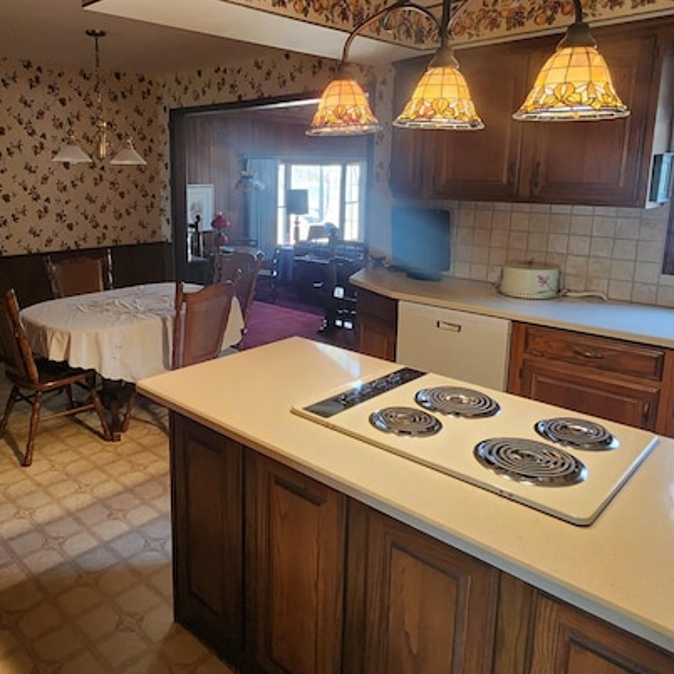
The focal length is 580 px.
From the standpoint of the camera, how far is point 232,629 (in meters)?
1.84

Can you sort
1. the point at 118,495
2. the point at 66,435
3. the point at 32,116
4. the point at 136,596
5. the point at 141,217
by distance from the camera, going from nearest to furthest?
1. the point at 136,596
2. the point at 118,495
3. the point at 66,435
4. the point at 32,116
5. the point at 141,217

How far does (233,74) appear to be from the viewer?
4470 mm

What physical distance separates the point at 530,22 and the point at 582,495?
7.90 ft

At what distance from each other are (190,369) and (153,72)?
3965mm

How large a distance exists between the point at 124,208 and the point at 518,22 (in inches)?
145

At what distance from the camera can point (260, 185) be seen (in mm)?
8347

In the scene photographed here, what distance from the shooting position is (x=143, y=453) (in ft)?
10.4

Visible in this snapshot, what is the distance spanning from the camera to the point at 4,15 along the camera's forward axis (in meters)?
2.88

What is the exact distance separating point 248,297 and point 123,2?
2037mm

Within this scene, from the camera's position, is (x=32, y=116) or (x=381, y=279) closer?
(x=381, y=279)

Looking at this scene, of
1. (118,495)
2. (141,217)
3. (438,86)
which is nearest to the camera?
(438,86)

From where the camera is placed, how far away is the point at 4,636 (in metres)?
1.91

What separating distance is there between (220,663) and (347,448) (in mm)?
966

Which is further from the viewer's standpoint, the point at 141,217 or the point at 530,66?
the point at 141,217

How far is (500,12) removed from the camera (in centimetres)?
283

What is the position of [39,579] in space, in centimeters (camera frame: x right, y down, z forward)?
(-114, 91, 218)

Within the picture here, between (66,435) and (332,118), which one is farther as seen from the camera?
(66,435)

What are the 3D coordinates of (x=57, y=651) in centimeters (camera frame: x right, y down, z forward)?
(-91, 101, 188)

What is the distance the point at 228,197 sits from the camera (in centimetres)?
818

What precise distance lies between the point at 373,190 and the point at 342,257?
2.58 meters

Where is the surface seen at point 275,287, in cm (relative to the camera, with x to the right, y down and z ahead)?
(-82, -66, 744)

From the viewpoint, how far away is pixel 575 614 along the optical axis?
1123 mm
